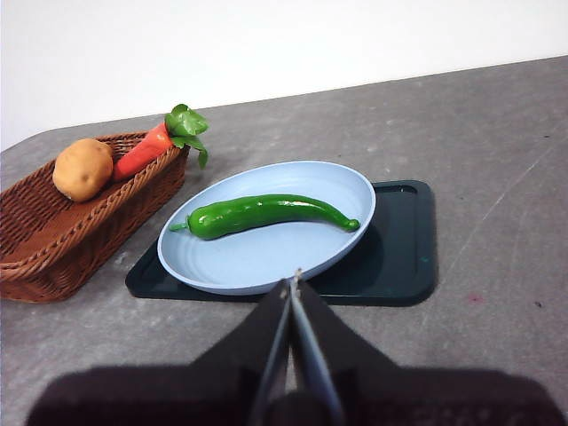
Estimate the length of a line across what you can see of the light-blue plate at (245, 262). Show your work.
True size ≈ 18.8 cm
Opposite edges: (161, 262), (374, 193)
Size in the image = sqrt((374 - 161)^2 + (262 - 193)^2) = 224 px
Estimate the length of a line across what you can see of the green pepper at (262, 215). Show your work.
True size ≈ 14.4 cm
Opposite edges: (186, 219), (339, 211)
Size in the image = sqrt((339 - 186)^2 + (219 - 211)^2) = 153 px
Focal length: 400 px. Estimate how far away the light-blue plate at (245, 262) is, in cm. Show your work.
Depth = focal length * true size / size in the image = 400 * 18.8 / 224 = 33.6 cm
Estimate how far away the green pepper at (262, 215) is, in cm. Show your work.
Depth = focal length * true size / size in the image = 400 * 14.4 / 153 = 37.6 cm
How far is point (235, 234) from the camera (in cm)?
38.7
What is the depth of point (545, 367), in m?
0.219
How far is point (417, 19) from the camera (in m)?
0.637
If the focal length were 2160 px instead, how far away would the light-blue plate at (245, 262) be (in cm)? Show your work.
Depth = focal length * true size / size in the image = 2160 * 18.8 / 224 = 181.3 cm
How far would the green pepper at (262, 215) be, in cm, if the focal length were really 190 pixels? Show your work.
Depth = focal length * true size / size in the image = 190 * 14.4 / 153 = 17.9 cm
